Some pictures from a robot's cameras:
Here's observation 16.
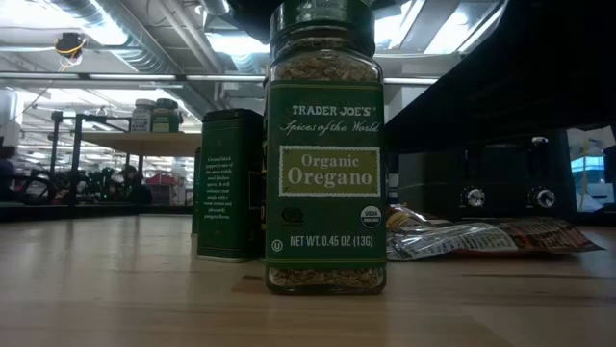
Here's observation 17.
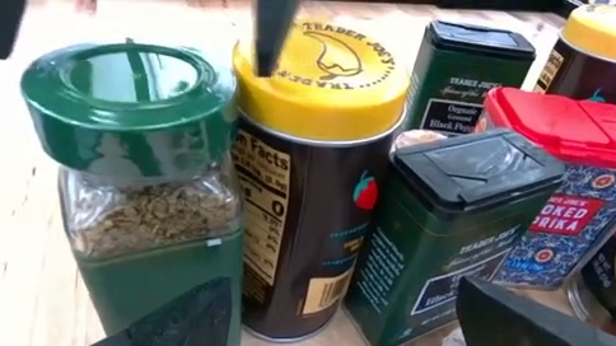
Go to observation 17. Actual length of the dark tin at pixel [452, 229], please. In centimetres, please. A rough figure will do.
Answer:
9 centimetres
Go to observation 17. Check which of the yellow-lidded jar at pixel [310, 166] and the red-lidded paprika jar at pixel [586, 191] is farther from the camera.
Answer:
the red-lidded paprika jar
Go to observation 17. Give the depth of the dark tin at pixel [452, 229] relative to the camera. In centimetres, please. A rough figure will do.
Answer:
12 centimetres
